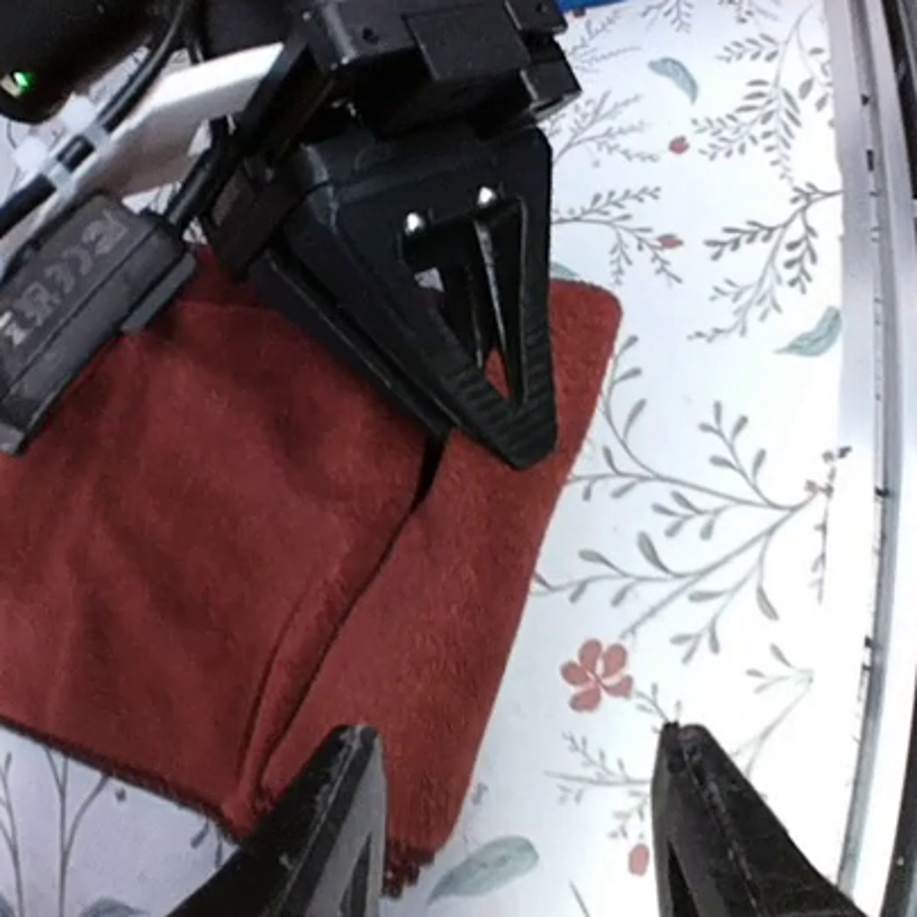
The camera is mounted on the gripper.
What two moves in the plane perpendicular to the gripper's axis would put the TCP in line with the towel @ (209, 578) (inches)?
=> Left 3.3 inches, down 1.8 inches
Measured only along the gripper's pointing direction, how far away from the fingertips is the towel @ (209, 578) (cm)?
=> ~8.5 centimetres
